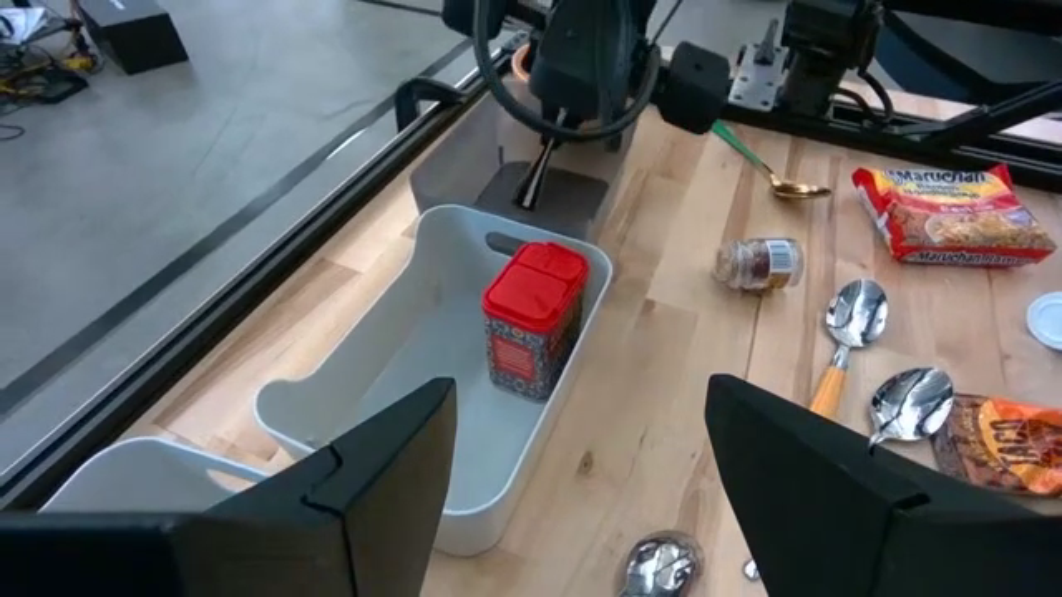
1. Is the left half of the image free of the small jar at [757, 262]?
yes
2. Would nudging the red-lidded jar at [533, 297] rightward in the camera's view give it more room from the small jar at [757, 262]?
no
